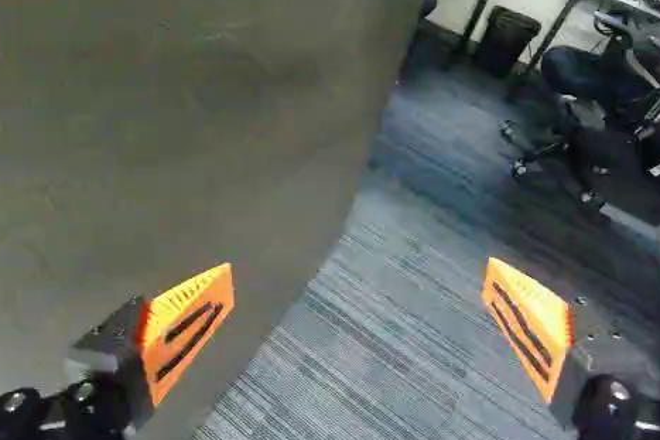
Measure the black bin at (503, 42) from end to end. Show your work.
Real size ≈ 31.1 cm
Edges: (483, 34), (522, 50)
Size in pixels = sqrt((522 - 483)^2 + (50 - 34)^2) = 42 px
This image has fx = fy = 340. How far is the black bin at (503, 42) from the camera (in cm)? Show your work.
Depth = focal length * real size / size in pixels = 340 * 31.1 / 42 = 251.8 cm
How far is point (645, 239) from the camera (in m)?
1.636
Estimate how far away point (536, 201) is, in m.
1.664
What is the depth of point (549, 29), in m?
2.473
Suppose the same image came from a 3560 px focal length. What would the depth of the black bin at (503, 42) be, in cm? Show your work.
Depth = focal length * real size / size in pixels = 3560 * 31.1 / 42 = 2636.1 cm
